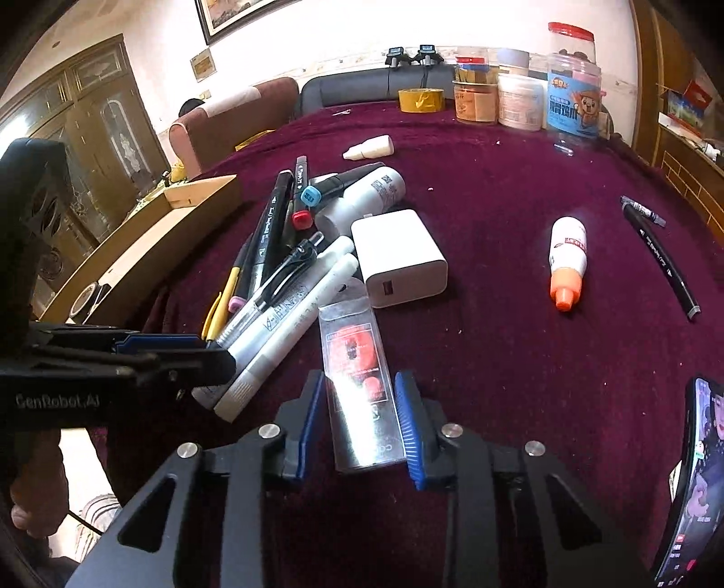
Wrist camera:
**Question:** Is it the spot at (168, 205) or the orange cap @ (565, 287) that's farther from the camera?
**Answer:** spot at (168, 205)

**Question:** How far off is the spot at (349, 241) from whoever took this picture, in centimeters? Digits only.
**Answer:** 18.4

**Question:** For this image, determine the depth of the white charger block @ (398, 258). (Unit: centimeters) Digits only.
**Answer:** 14.5

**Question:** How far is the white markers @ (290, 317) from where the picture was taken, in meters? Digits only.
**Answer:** 0.152

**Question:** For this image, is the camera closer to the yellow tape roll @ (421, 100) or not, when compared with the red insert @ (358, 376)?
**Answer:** Nope.

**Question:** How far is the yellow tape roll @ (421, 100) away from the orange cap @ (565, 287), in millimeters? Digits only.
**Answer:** 552

